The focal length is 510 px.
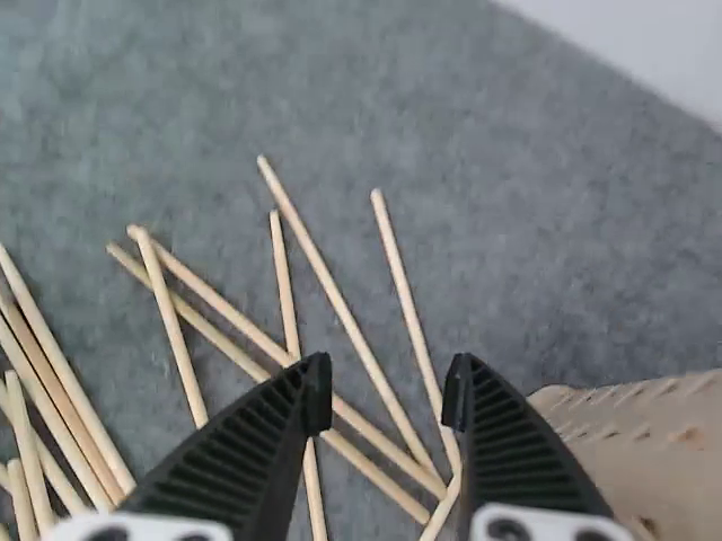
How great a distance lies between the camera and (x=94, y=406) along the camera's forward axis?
0.739ft

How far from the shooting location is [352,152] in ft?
0.937

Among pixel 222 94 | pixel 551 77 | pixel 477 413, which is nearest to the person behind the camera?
pixel 477 413

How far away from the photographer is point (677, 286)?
0.950 feet

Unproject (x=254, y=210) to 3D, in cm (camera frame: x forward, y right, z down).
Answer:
(26.5, -6.2, -3.2)

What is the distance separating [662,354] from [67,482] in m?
0.294

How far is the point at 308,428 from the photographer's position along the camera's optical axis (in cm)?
11.5

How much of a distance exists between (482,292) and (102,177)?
0.670ft

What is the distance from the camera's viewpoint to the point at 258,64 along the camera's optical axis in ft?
0.968

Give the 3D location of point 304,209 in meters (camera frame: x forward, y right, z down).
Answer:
(0.270, -0.037, -0.033)

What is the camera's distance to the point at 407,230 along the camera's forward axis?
275 mm

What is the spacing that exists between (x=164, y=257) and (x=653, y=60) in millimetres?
303

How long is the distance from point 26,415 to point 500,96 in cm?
29.9

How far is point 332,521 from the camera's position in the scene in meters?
0.226

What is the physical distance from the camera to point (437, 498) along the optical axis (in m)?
0.235

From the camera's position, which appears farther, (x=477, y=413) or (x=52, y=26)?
(x=52, y=26)

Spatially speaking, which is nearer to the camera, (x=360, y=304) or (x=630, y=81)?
(x=360, y=304)

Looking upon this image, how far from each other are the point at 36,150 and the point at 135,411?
0.143m

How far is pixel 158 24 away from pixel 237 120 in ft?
0.254

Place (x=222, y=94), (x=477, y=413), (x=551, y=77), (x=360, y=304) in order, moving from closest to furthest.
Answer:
1. (x=477, y=413)
2. (x=360, y=304)
3. (x=222, y=94)
4. (x=551, y=77)

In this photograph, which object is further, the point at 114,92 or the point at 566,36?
the point at 566,36

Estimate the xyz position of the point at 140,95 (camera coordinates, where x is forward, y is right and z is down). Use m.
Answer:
(0.277, -0.126, -0.095)

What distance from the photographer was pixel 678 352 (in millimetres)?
277
